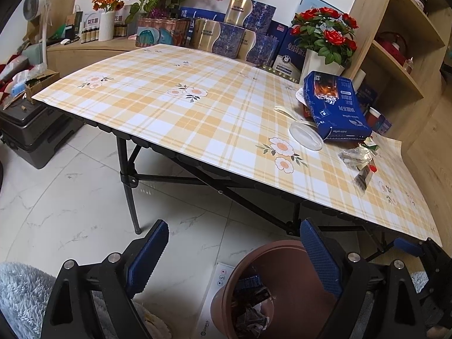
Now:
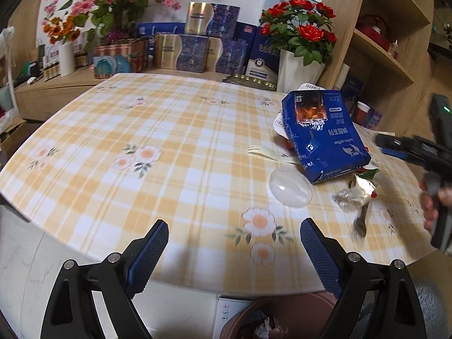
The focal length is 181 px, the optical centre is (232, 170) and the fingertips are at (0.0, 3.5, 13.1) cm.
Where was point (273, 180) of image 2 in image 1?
[293, 128]
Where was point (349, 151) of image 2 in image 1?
[354, 123]
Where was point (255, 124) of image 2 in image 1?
[280, 97]
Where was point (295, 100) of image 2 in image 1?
[314, 78]
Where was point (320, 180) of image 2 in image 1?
[329, 137]
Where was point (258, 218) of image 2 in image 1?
[281, 145]
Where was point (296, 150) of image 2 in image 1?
[312, 113]
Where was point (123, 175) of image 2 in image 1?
[176, 98]
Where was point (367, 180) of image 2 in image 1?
[368, 149]
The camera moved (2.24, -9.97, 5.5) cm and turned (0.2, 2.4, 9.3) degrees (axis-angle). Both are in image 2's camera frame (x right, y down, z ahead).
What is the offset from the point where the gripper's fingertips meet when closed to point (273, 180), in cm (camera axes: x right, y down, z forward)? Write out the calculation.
In image 1: (293, 128)
Lens distortion: small
With the camera's turn undone = (293, 128) rotated by (-0.2, -2.4, -9.3) degrees = (277, 121)
Disparity in y = 121 − 180 = -59 px
Pixels from centre = 121 − 170 = -49 px
Depth = (focal length × move down − pixels from centre × move ahead) / disparity = (181 × (-9.97) − (-49) × 5.5) / (-59) = (-1804.57 − (-269.5)) / (-59) = -1535.07 / (-59) = 26.0 cm
Right of the camera = (x − centre x) × depth / focal length = (273 − 232) × 26.0 / 181 = 5.9 cm
Down from the camera = (y − centre y) × depth / focal length = (180 − 170) × 26.0 / 181 = 1.4 cm
From the fingertips = (right, down, depth) − fingertips = (5.9, 1.4, 26.0) − (0.0, 3.5, 13.1) = (5.9, -2.1, 12.9) cm
Between the fingers? no
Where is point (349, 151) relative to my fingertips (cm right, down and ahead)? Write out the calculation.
In image 1: (354, 123)
Lens distortion: too large to triangulate
Depth by eye ≈ 24.8 cm
Right of the camera ≈ 18.8 cm
Down from the camera ≈ -3.0 cm
From the fingertips = (right, down, depth) − fingertips = (18.8, -3.0, 24.8) − (0.0, 3.5, 13.1) = (18.8, -6.5, 11.7) cm
Between the fingers? no
